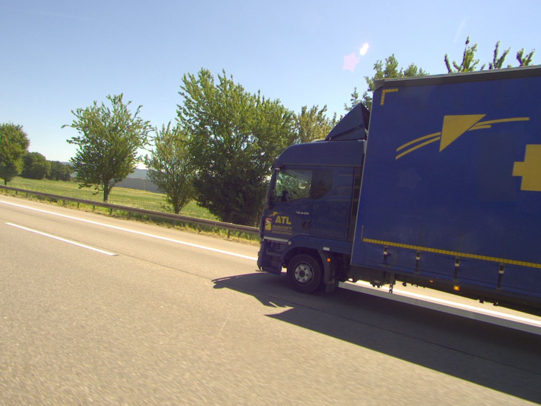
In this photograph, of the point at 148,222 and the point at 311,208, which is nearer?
the point at 311,208

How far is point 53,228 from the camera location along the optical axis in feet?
38.9

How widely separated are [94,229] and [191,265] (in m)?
6.77

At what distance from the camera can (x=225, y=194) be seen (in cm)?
2378

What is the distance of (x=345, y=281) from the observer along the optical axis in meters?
6.16

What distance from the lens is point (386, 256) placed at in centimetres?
574

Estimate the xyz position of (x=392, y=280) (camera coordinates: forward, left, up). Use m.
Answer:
(5.77, -2.13, -1.31)

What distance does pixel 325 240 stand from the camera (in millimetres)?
6419

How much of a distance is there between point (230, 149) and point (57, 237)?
15443 millimetres

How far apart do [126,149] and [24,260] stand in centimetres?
2627

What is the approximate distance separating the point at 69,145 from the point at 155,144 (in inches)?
373

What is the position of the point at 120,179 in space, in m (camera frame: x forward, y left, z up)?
(32.50, 14.51, 2.14)

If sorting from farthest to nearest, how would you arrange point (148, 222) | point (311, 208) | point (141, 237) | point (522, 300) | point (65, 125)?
point (65, 125), point (148, 222), point (141, 237), point (311, 208), point (522, 300)

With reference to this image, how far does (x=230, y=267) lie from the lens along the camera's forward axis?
8522 millimetres

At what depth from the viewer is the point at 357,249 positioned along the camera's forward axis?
6026 mm

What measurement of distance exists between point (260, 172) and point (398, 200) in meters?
16.4

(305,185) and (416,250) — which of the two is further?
(305,185)

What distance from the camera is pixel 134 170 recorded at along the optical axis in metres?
32.8

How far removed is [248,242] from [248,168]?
260 inches

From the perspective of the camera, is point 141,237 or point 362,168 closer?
point 362,168

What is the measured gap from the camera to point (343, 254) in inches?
241

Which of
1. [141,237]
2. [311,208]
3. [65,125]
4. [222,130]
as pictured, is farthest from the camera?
[65,125]

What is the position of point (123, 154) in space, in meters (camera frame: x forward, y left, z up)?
(30.52, 13.28, 4.20)
